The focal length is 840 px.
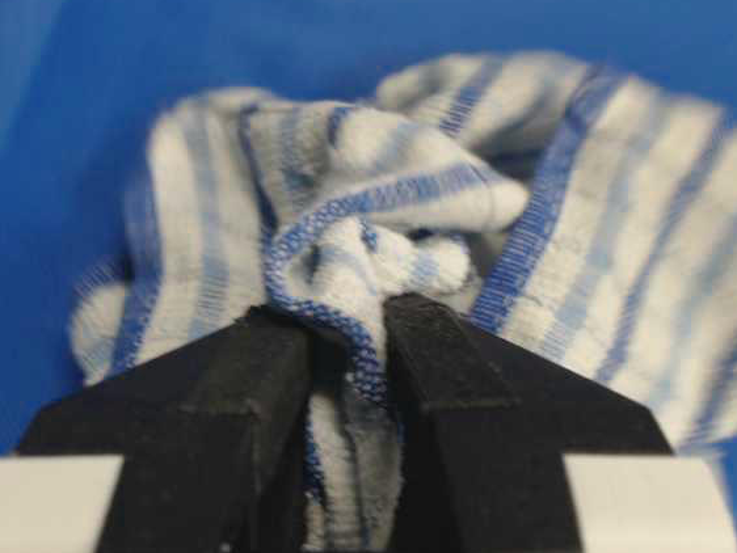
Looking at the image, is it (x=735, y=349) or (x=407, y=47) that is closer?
(x=735, y=349)

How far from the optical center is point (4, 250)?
0.672 ft

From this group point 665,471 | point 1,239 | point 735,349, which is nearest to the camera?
point 665,471

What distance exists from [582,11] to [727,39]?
0.127ft

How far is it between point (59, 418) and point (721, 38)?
195 mm

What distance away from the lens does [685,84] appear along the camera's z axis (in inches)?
8.63

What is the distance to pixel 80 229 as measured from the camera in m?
0.207

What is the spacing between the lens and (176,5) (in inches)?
8.69

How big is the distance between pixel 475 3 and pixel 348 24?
1.34 inches

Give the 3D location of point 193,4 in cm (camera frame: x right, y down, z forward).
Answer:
(-4.7, -7.3, 22.1)

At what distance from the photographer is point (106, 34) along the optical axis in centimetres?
21.8

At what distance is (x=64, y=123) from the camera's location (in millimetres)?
214

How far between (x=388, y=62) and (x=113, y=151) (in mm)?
75

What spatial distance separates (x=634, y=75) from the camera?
0.218m

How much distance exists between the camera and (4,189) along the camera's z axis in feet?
0.684

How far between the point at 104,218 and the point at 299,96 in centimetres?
5.9

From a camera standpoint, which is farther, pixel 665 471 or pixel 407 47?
pixel 407 47

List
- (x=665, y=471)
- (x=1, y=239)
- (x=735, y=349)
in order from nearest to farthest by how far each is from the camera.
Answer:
1. (x=665, y=471)
2. (x=735, y=349)
3. (x=1, y=239)

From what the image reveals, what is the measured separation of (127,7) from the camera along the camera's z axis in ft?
0.721

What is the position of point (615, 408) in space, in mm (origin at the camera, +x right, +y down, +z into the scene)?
(30, 16, 102)

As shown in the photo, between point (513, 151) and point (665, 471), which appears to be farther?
point (513, 151)

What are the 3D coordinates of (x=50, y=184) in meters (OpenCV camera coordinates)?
(-0.081, -0.024, 0.210)

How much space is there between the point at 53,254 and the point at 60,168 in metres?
0.023
